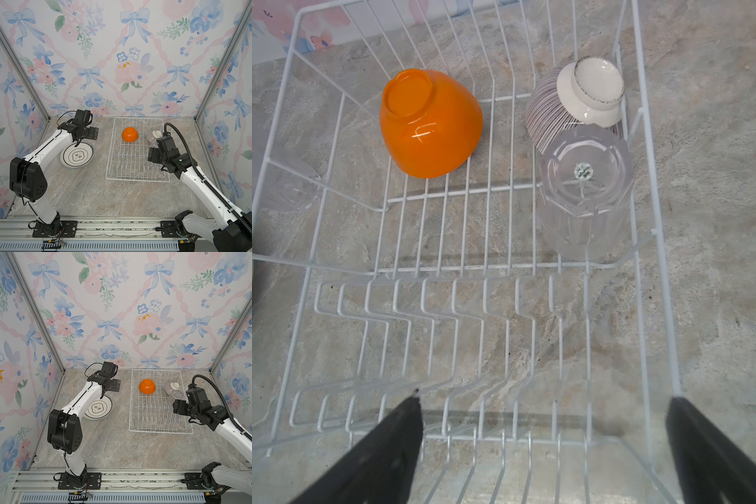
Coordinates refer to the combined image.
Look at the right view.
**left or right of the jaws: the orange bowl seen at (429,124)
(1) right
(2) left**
2

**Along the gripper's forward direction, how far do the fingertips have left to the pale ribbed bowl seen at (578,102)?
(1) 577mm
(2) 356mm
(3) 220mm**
3

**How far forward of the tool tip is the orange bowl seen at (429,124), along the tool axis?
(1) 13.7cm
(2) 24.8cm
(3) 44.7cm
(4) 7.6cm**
2

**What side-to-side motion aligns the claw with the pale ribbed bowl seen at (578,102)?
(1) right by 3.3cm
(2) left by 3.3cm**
1

